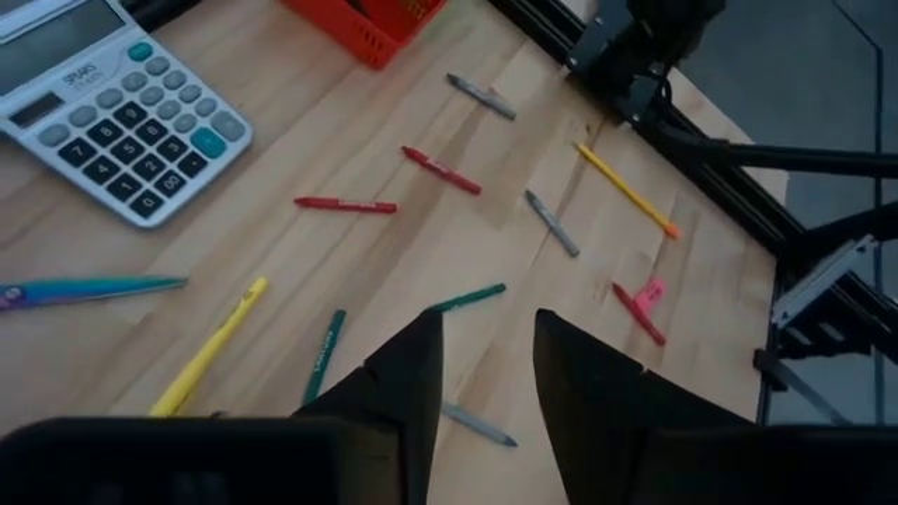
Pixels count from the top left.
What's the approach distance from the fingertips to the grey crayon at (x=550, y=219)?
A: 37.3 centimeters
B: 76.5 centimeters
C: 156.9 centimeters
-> A
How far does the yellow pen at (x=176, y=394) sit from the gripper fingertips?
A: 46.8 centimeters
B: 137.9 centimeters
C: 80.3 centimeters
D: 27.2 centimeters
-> D
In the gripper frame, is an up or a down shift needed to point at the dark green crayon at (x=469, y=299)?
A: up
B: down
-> B
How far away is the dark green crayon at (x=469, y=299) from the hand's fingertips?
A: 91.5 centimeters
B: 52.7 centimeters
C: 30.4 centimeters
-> C
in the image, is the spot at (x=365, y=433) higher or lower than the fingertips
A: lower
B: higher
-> A
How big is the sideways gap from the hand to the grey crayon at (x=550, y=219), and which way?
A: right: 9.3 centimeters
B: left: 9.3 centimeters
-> A
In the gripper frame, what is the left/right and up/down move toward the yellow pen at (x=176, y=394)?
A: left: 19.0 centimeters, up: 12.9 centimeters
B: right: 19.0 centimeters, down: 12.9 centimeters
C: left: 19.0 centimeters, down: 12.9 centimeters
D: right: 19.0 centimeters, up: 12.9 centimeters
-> C
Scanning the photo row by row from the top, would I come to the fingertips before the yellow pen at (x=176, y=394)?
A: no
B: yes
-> B
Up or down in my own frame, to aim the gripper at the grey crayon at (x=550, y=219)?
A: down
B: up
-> A
